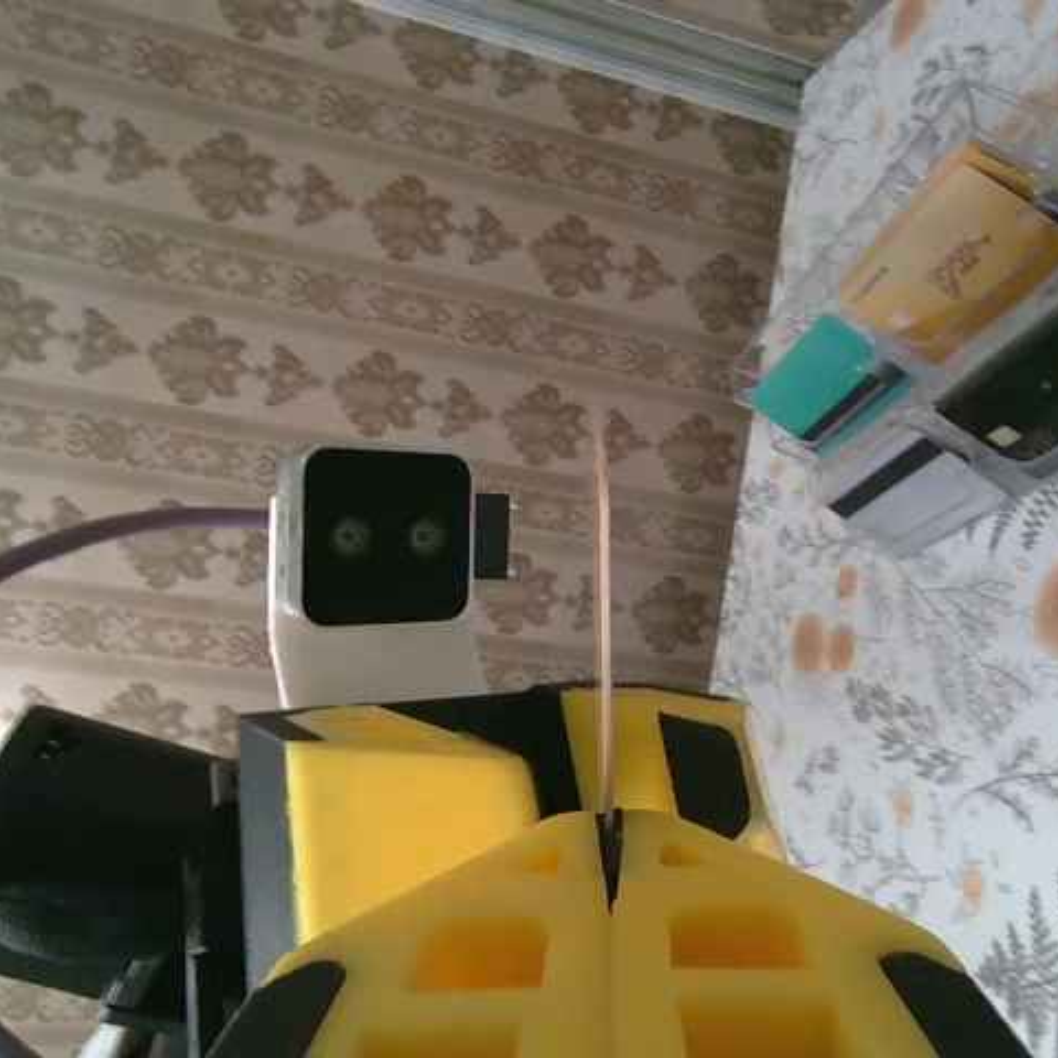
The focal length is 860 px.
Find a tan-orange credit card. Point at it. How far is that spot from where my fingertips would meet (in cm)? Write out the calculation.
Where the fingertips would meet: pixel (610, 856), depth ≈ 9.3 cm
Tan-orange credit card: pixel (968, 247), depth ≈ 32.7 cm
Ahead = object depth - fingertip depth = 32.7 - 9.3 = 23.4 cm
Right of the fingertips ≈ 14.0 cm
Down from the fingertips ≈ -14.3 cm
Straight-line distance = sqrt(ahead^2 + right^2 + down^2) = sqrt(23.4^2 + 14.0^2 + (-14.3)^2) = 30.8 cm
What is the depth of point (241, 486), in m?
0.662
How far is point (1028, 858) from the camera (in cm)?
34.8
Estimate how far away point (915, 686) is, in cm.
43.6
